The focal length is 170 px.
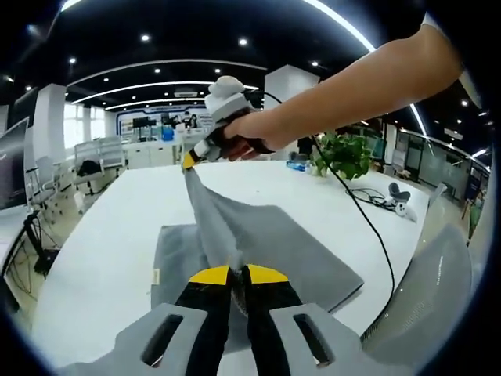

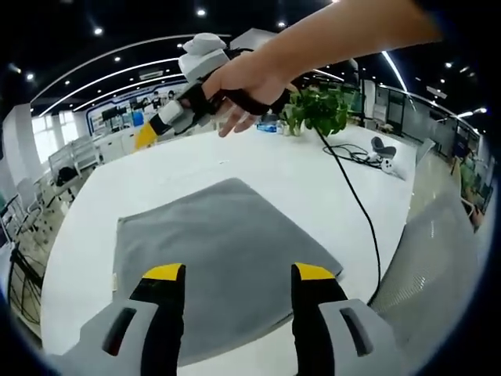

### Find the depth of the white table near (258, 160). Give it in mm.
about 601 mm

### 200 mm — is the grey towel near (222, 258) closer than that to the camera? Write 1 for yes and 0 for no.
0

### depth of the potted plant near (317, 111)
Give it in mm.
about 680 mm

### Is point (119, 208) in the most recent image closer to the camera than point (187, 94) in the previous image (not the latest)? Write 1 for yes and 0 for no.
1

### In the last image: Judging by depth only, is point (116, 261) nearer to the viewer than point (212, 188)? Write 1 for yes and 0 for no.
1

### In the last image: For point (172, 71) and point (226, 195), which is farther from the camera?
point (172, 71)

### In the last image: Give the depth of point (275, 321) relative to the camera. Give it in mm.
about 162 mm

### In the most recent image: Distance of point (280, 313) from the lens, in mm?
about 171 mm

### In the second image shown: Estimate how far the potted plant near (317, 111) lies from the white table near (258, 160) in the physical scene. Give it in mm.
about 410 mm

